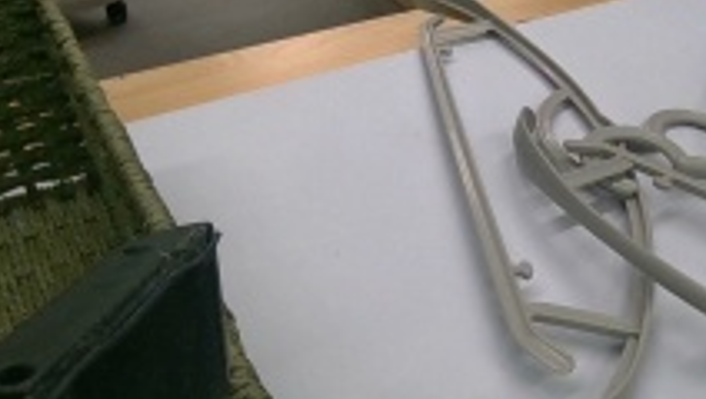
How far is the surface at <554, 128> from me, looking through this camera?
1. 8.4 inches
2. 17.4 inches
2
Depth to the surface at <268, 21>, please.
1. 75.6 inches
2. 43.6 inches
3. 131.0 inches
1
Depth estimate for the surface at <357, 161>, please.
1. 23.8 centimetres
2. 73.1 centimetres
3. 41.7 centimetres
3
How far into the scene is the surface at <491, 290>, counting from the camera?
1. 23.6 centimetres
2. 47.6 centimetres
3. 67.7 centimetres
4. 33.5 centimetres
4
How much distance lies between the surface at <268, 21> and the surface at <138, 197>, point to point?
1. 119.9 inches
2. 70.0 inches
2
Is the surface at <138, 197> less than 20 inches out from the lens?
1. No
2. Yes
2
